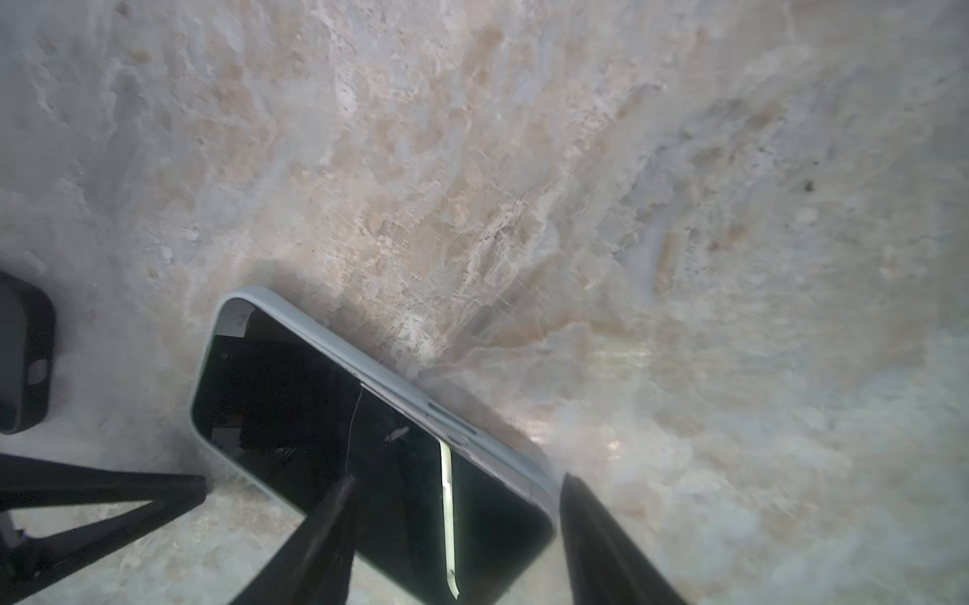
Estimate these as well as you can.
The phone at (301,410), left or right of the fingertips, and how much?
6.1 cm to the left

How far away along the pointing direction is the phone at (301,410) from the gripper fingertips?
approximately 4.2 cm

